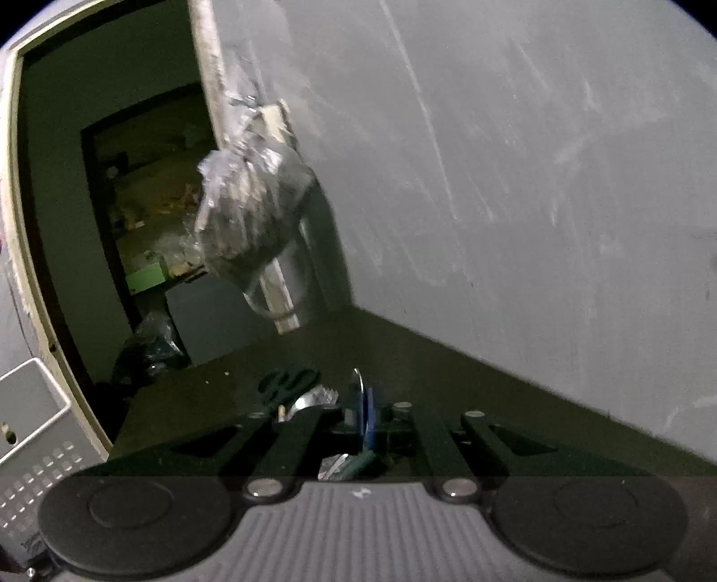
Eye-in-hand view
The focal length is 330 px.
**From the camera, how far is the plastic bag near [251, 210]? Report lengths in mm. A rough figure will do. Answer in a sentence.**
The camera is separated from the plastic bag near [251, 210] by 529 millimetres.

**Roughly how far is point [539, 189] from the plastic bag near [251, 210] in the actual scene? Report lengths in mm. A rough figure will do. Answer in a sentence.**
From point [539, 189] to the plastic bag near [251, 210] it is 465 millimetres.

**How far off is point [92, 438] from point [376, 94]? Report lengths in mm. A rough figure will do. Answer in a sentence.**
The direct distance between point [376, 94] and point [92, 438] works out to 1142 millimetres.

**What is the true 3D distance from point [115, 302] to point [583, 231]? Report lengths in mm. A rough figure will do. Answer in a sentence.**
As the crow flies, point [115, 302] to point [583, 231] is 2197 millimetres.

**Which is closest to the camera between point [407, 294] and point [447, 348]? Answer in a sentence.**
Of point [407, 294] and point [447, 348], the camera is closer to point [447, 348].

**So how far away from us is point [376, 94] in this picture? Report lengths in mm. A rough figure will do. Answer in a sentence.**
The photo places point [376, 94] at a depth of 326 millimetres.

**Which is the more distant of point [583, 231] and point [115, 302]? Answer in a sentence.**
Seen from the camera, of point [583, 231] and point [115, 302] the further one is point [115, 302].

